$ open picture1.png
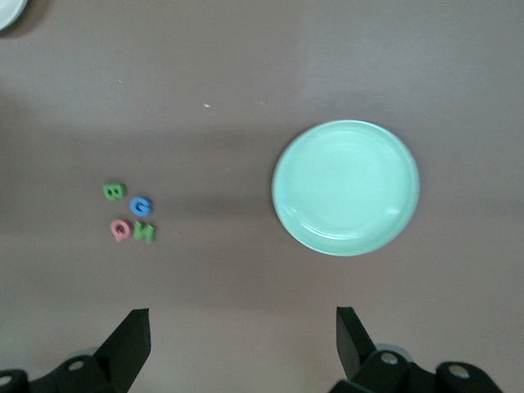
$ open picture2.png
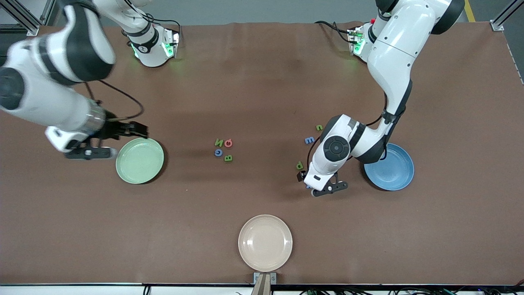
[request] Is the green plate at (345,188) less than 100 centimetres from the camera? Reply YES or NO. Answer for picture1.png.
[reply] YES
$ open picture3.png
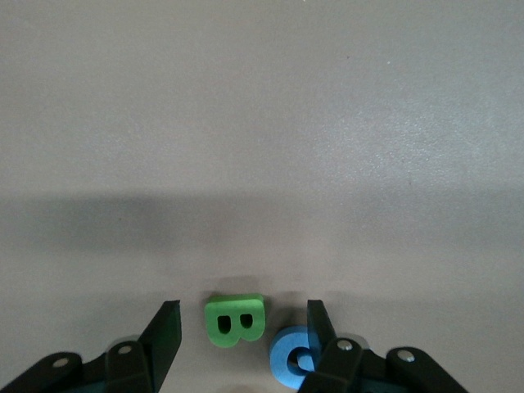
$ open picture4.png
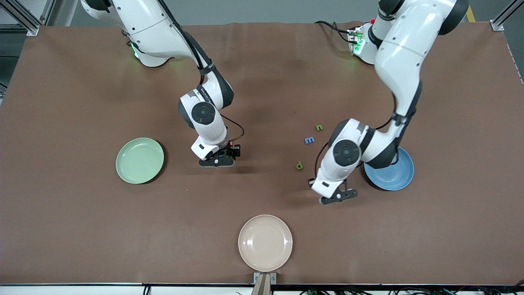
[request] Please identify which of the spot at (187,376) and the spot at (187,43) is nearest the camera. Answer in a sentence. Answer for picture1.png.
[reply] Depth-wise, of the spot at (187,376) and the spot at (187,43), the nearer is the spot at (187,43).
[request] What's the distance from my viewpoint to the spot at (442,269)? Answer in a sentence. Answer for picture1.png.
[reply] The spot at (442,269) has a depth from the camera of 48.6 centimetres.
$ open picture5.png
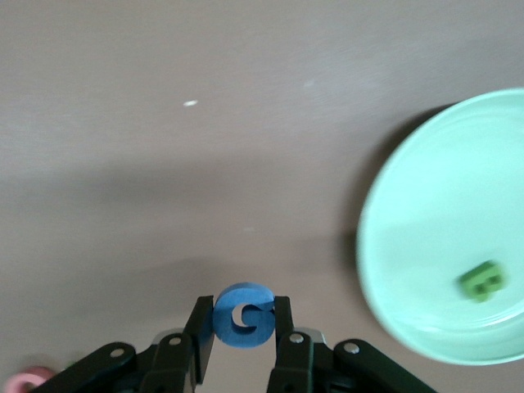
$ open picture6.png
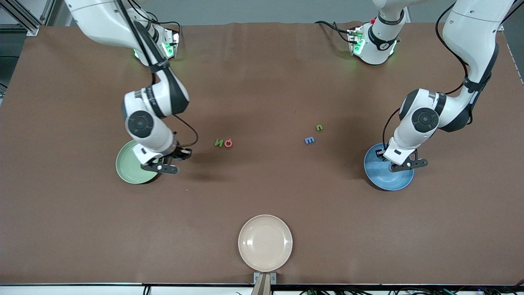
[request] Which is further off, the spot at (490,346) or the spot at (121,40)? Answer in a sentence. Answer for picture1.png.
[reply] Between the spot at (490,346) and the spot at (121,40), the one lying at greater depth is the spot at (490,346).
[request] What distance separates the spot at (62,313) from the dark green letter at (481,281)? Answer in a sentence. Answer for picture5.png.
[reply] The estimated distance from the dark green letter at (481,281) to the spot at (62,313) is 32.0 centimetres.
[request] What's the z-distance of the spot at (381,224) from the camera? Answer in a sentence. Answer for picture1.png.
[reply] The spot at (381,224) has a depth from the camera of 46.9 centimetres.
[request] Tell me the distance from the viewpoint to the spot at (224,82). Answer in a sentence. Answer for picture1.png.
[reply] The camera's distance to the spot at (224,82) comes out to 44.7 centimetres.
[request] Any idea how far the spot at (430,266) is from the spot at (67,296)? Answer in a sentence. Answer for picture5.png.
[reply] The distance separating the spot at (430,266) and the spot at (67,296) is roughly 27.7 centimetres.
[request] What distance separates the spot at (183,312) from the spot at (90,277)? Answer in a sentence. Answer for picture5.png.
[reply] The distance from the spot at (183,312) to the spot at (90,277) is 7.4 centimetres.
